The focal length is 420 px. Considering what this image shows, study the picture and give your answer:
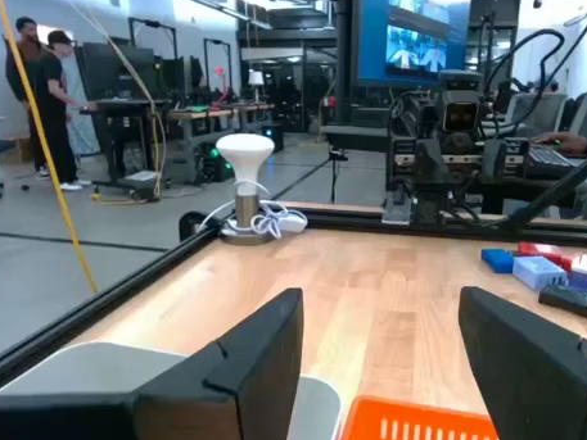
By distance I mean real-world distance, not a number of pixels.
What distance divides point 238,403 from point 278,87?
5508 mm

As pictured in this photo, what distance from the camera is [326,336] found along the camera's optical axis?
17.22 inches

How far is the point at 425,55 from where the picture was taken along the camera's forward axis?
1.273 m

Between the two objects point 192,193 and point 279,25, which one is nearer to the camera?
point 192,193

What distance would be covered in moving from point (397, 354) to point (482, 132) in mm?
338

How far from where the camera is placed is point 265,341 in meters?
0.075

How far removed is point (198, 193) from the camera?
182.27 inches

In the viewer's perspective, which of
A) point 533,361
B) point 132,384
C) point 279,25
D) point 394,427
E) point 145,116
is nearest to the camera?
point 533,361

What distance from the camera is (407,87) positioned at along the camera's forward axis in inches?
49.29

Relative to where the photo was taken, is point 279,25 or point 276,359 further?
point 279,25

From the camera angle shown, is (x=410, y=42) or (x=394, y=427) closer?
(x=394, y=427)

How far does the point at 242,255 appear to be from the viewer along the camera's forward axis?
0.662 metres

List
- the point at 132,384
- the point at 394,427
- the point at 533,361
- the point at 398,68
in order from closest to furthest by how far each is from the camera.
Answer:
the point at 533,361 < the point at 394,427 < the point at 132,384 < the point at 398,68

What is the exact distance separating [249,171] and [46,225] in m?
3.540

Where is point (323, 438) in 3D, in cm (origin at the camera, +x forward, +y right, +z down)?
(24.9, 1.8, 13.3)

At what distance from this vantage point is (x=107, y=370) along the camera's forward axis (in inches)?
11.87

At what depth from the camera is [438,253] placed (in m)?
0.649

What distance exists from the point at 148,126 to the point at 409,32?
3853mm

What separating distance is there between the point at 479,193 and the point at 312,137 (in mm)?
4552

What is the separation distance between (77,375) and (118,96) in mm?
4525

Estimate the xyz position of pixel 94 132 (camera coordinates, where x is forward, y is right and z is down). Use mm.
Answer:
(4740, -2118, -935)

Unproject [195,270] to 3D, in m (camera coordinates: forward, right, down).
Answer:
(0.618, -0.138, 0.073)

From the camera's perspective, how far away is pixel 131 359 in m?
0.294
